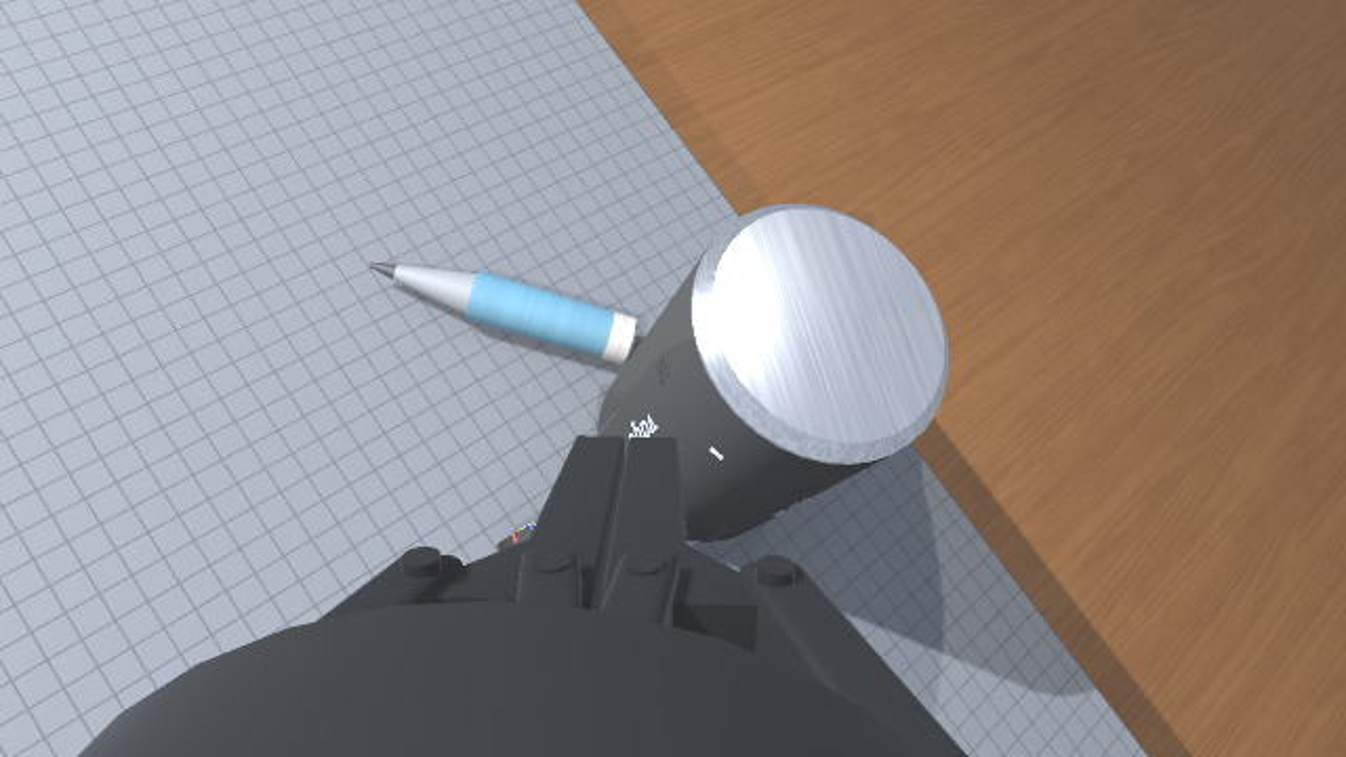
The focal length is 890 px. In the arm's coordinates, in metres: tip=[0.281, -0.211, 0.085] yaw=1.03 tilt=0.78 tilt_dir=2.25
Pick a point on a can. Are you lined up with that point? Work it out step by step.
Can: at (783, 366)
Where the gripper would land if it went straight down: (500, 599)
Offset right in the image ≈ 0.051 m
Offset up in the image ≈ 0.046 m
Image right, in the arm's axes = (cos(yaw), sin(yaw)) = (cos(1.03), sin(1.03)) = (0.515, 0.857)
Image up, in the arm's axes = (-sin(yaw), cos(yaw)) = (-0.857, 0.515)
Move = offset right · image right + offset up · image up = 0.051 · (0.515, 0.857) + 0.046 · (-0.857, 0.515) = (-0.013, 0.067) m
Goal = tip + move = (0.281, -0.211) + (-0.013, 0.067) = (0.268, -0.144) m
Length of the move = √((-0.013)² + 0.067²) = 0.068 m
Lined up (within 0.02 m)? 0.068 ≥ 0.02, so no
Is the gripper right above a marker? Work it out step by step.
Marker: at (522, 310)
Where the gripper would land if it went straight down: (500, 599)
Offset right in the image ≈ -0.003 m
Offset up in the image ≈ 0.095 m
Image right, in the arm's axes = (cos(yaw), sin(yaw)) = (cos(1.03), sin(1.03)) = (0.515, 0.857)
Image up, in the arm's axes = (-sin(yaw), cos(yaw)) = (-0.857, 0.515)
Move = offset right · image right + offset up · image up = -0.003 · (0.515, 0.857) + 0.095 · (-0.857, 0.515) = (-0.083, 0.046) m
Goal = tip + move = (0.281, -0.211) + (-0.083, 0.046) = (0.198, -0.165) m
Length of the move = √((-0.083)² + 0.046²) = 0.095 m
Lined up (within 0.02 m)? 0.095 ≥ 0.02, so no
